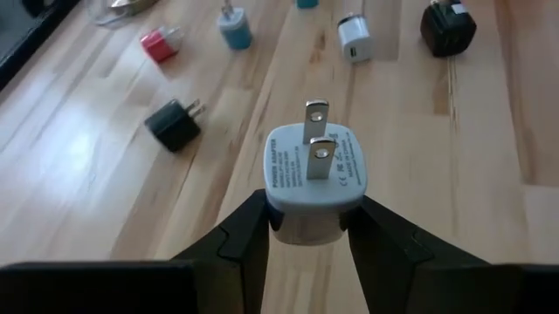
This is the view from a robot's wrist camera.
(1) The white plug adapter @ (315,188) width? No need to be exact.
Solution: 3 centimetres
(2) Do you think the white plug adapter @ (315,188) or the white charger @ (355,40) is closer to the camera?
Solution: the white plug adapter
